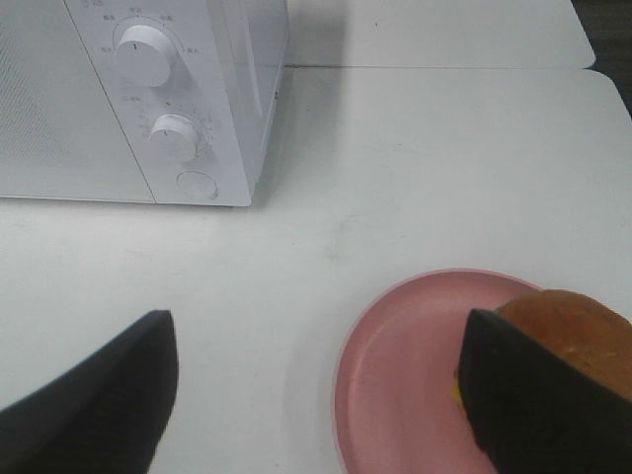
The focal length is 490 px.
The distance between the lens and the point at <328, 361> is 385 millimeters.
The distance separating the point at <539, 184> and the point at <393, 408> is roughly 274 millimeters.
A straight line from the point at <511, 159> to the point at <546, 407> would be 474 millimeters long.
